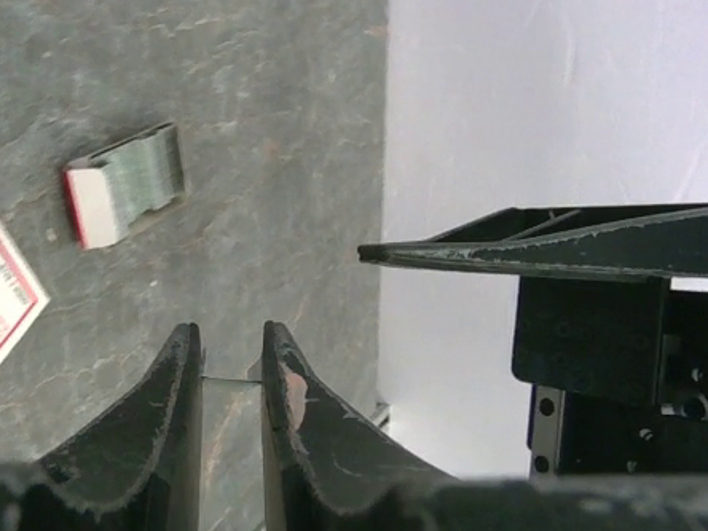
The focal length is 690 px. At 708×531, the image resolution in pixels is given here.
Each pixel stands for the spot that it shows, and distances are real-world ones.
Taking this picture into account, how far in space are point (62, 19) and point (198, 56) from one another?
106mm

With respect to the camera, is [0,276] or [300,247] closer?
[0,276]

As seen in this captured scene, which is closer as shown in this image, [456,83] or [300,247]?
[300,247]

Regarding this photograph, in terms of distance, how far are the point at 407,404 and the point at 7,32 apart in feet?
2.022

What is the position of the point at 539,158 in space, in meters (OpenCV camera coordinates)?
(0.174, -0.103, 0.698)

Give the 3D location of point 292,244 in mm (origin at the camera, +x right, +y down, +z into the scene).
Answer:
(-47, -15, 508)

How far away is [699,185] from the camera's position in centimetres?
66.2

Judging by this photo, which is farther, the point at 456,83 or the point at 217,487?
the point at 456,83

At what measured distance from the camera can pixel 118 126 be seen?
1.020 ft

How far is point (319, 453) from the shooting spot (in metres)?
0.081

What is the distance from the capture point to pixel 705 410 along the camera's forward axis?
22.9cm

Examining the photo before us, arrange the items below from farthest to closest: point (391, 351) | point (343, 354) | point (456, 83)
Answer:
point (391, 351), point (456, 83), point (343, 354)

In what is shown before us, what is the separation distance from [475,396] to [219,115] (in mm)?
466

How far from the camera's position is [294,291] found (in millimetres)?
519

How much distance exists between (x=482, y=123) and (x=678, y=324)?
1.651ft

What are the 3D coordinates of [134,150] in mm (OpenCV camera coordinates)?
(-103, -54, 312)

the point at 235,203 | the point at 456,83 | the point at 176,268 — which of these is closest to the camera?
the point at 176,268

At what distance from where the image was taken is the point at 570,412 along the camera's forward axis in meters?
0.249

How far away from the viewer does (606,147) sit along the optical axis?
67.9cm

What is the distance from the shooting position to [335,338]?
61.3 centimetres

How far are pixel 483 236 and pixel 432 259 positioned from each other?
0.143ft

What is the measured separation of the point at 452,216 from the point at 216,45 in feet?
1.289

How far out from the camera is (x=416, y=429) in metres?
0.784
